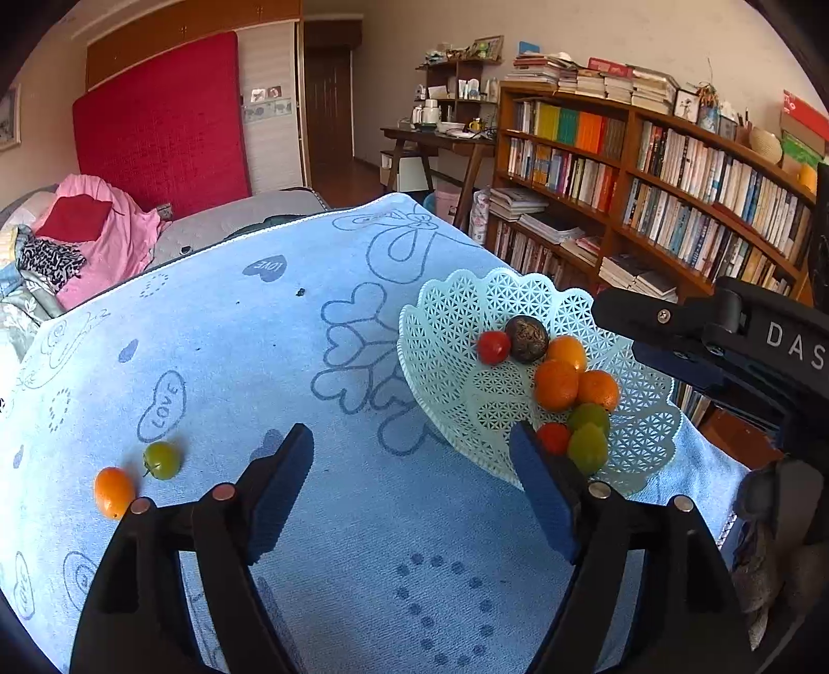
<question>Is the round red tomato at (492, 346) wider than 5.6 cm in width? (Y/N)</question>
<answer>N</answer>
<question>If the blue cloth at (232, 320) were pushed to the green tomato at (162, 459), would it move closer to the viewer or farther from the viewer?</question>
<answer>closer</answer>
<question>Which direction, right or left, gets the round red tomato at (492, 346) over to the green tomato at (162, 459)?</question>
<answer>left</answer>
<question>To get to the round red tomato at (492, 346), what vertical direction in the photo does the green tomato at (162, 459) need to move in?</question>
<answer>up</answer>
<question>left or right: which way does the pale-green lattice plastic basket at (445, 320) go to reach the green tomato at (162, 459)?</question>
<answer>left</answer>
